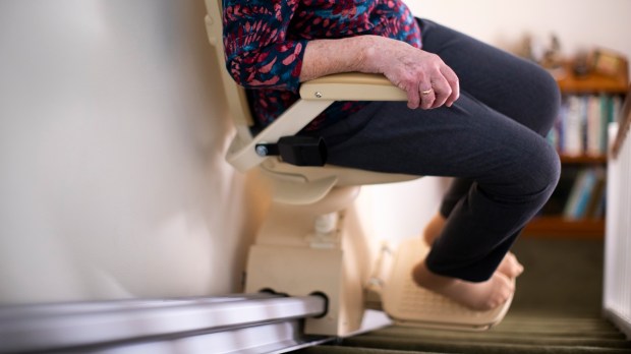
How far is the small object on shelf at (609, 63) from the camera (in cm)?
360.0
